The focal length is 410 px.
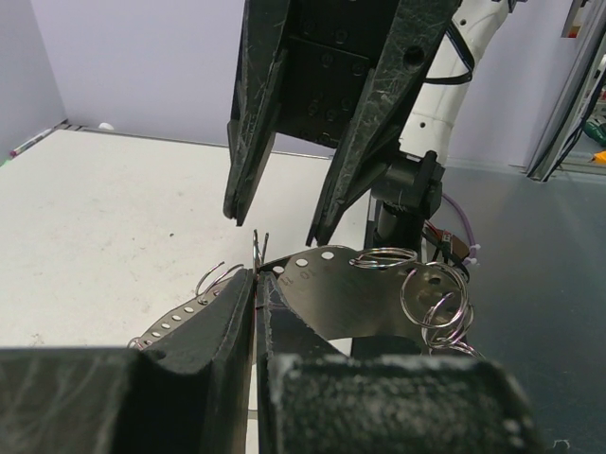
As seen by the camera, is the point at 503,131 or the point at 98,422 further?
the point at 503,131

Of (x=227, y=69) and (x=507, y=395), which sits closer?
(x=507, y=395)

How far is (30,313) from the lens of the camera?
479 mm

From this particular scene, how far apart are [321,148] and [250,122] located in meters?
0.723

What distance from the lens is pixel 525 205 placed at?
0.724 metres

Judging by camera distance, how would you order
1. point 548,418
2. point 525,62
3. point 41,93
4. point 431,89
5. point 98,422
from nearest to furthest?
point 98,422 → point 548,418 → point 431,89 → point 525,62 → point 41,93

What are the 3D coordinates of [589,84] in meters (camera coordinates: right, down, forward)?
(0.453, -0.226, 0.686)

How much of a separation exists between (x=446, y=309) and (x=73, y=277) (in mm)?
533

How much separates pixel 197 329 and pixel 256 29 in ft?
0.405

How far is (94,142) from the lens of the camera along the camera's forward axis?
846mm

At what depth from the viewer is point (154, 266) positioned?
558 mm

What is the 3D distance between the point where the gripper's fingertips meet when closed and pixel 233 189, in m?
0.036

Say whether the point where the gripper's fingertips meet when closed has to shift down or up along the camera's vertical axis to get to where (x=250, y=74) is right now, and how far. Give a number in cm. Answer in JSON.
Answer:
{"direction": "up", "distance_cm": 7.9}

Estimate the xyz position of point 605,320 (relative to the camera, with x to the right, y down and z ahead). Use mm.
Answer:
(369, 114, 527)

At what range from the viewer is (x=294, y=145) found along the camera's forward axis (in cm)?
86.9

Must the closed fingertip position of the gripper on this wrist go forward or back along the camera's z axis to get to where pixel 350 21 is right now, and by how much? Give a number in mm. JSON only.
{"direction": "forward", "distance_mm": 30}

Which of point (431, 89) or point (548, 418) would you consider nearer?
point (548, 418)

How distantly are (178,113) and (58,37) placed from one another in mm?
303

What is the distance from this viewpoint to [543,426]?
41.3 cm

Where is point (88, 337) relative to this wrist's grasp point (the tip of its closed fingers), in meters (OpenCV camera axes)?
(-0.234, 0.111, 0.310)

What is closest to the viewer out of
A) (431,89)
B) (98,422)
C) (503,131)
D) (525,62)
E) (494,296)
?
(98,422)

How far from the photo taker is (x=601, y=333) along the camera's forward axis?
510mm

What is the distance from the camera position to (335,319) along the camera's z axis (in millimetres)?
139

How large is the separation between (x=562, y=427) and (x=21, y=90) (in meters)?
1.062

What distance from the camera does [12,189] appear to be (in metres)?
0.694

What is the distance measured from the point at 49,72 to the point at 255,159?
0.976m

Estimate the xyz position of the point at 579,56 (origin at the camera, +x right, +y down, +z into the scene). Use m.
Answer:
(0.432, -0.268, 0.675)
